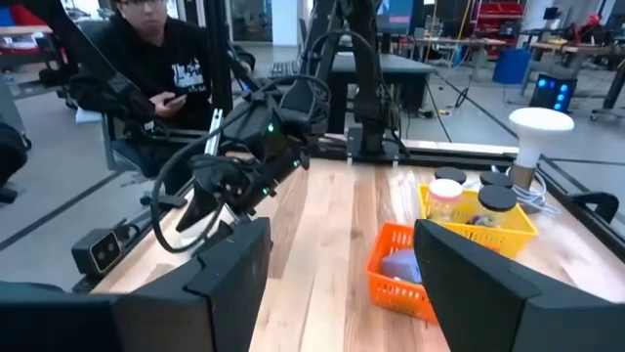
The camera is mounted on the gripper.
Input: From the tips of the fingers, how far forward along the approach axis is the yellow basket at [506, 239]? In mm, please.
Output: 290mm
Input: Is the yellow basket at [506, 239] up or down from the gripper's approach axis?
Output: Down
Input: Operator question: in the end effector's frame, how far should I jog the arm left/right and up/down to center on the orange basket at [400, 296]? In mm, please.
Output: 91mm right, 202mm down
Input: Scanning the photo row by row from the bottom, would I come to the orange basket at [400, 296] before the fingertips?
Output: Yes
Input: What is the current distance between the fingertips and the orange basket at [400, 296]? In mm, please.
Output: 299mm
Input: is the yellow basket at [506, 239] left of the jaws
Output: No
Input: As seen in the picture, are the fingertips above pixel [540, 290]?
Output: Yes
